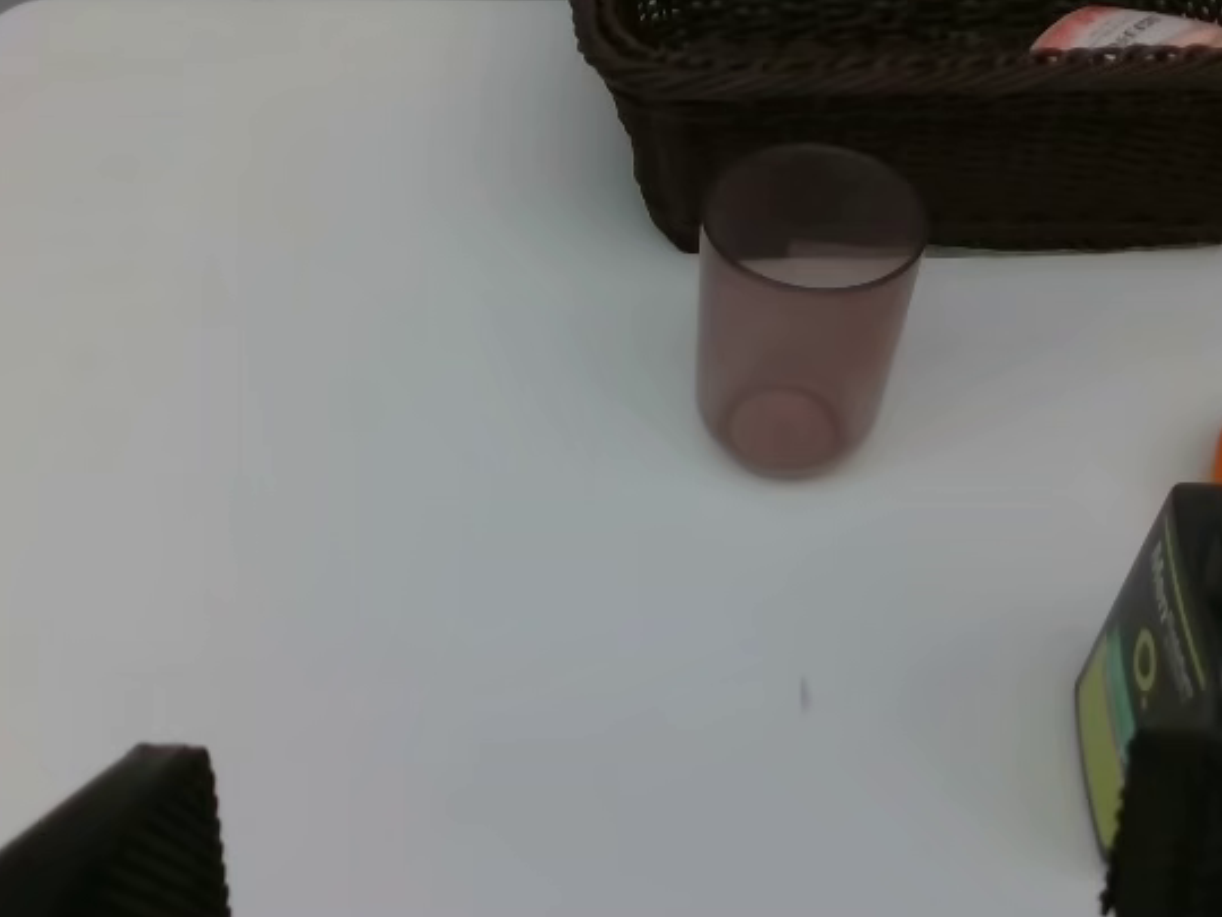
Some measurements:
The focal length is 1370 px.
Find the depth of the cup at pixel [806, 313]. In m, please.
0.400 meters.
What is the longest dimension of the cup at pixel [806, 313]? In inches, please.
About 4.4 inches.
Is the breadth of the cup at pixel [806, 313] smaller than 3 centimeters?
no
